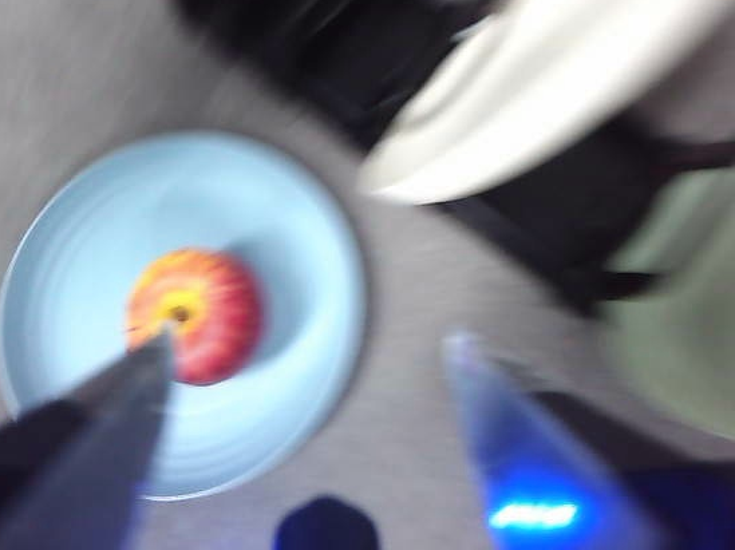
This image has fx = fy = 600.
Operator: Compared with the jaws, is the apple on the left or the right? Answer in JSON.
Robot: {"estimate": "left"}
Operator: In this picture, the blue plate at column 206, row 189 is left of the gripper or right? Answer in JSON.
Robot: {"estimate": "left"}
Operator: How far to go forward till I'm level with the apple in m? Answer in JSON.
Robot: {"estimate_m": 0.142}
